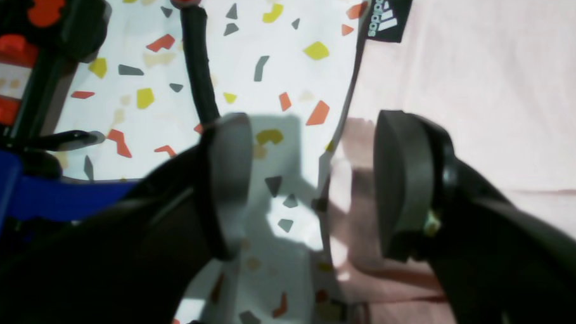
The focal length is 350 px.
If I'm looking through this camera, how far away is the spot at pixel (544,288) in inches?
2.1
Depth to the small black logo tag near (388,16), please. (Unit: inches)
6.2
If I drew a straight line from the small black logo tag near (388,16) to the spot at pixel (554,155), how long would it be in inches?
3.8
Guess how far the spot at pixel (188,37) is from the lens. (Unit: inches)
7.3
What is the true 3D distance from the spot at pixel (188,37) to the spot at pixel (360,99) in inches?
3.8
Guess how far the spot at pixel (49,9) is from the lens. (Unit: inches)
7.4
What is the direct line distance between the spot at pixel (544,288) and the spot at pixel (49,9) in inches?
9.3
